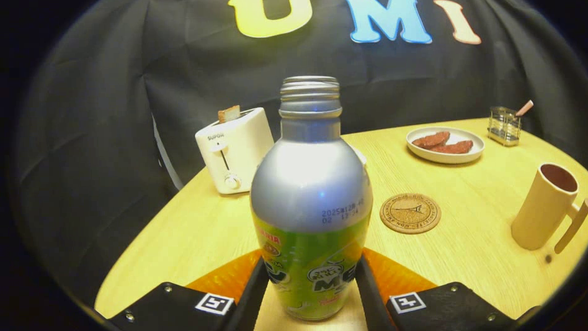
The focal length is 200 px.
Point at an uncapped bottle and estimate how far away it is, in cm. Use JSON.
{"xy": [311, 199], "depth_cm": 8.0}
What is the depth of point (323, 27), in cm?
49.3
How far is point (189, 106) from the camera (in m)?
0.601
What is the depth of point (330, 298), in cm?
11.0
